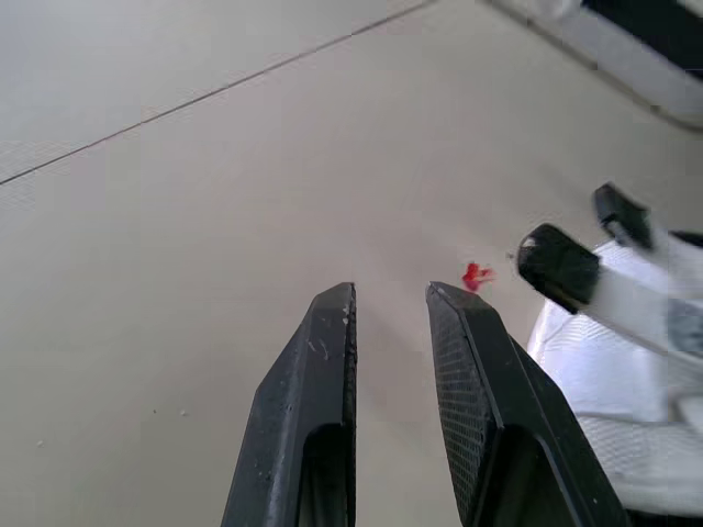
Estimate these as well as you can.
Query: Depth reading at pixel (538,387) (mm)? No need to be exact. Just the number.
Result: 64
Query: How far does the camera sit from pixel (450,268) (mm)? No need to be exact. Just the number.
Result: 163
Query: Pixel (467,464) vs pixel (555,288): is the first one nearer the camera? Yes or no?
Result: Yes.
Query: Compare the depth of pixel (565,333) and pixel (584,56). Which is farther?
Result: pixel (584,56)
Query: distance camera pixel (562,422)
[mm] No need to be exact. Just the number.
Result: 61
